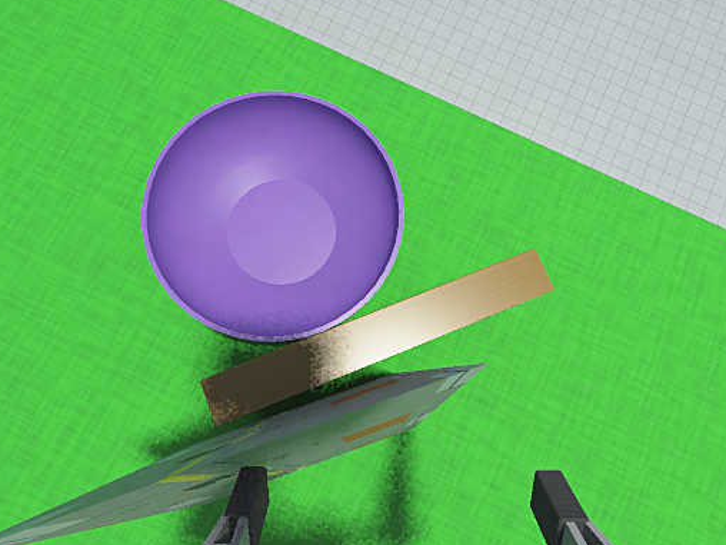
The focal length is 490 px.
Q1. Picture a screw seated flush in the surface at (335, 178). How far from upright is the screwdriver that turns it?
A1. 27°

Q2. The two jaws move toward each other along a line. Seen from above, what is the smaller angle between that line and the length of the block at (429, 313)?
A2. 22°

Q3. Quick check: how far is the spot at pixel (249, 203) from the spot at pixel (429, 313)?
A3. 16 cm

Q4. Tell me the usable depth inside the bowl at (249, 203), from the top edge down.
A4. 4 cm

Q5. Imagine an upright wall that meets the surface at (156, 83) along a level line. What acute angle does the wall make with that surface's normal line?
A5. 0°

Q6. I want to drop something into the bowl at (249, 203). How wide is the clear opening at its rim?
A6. 15 cm

